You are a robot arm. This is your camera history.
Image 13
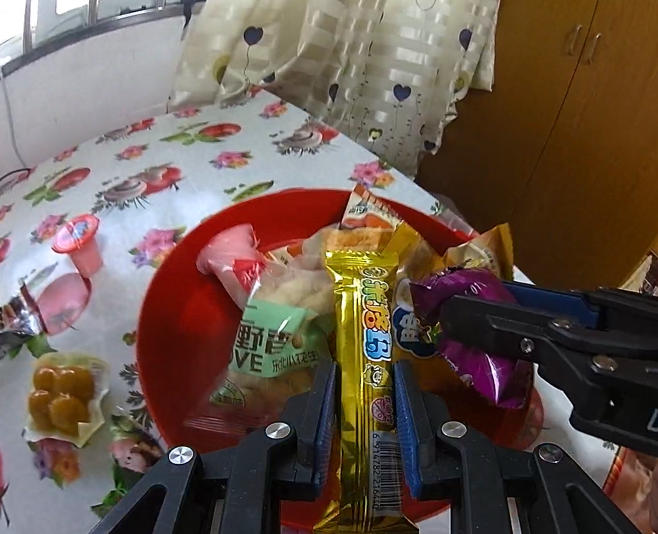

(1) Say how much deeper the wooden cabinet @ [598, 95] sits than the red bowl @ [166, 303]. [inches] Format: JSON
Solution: {"value_in": 12.9}
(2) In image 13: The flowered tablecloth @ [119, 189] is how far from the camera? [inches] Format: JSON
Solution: {"value_in": 12.4}
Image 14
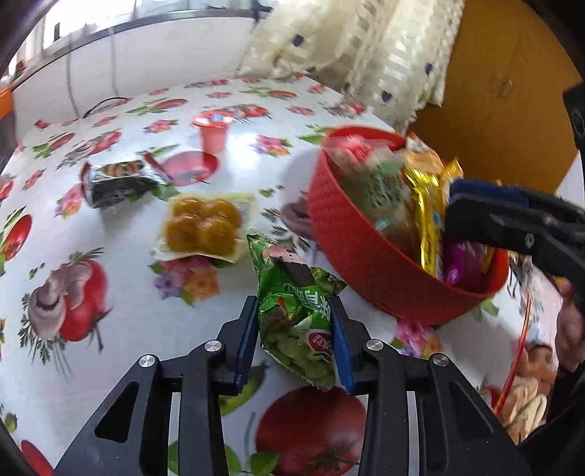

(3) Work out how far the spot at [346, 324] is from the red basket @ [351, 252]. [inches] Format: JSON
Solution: {"value_in": 2.2}
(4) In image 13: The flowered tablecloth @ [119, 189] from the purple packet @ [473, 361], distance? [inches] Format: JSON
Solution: {"value_in": 15.4}
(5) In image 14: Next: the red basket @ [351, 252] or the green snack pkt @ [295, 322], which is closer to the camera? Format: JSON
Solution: {"value": "green snack pkt"}
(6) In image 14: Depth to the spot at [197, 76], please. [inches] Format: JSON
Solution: {"value_in": 17.4}
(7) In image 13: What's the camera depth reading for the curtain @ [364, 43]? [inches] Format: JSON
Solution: {"value_in": 24.4}
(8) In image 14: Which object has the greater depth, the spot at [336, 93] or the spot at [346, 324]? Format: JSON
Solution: {"value": "spot at [336, 93]"}
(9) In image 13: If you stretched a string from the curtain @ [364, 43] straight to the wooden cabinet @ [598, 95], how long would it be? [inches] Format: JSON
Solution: {"value_in": 23.4}
